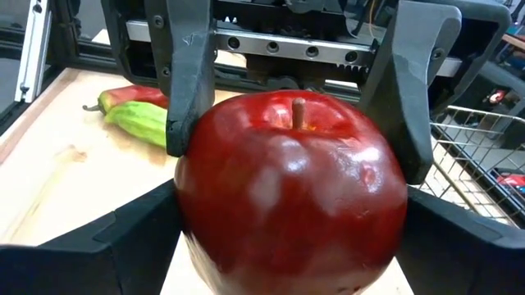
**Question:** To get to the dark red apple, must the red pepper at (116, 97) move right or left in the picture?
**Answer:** right

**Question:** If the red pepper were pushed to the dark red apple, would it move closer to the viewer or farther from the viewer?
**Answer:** closer

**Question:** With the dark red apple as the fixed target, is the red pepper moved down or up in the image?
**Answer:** down

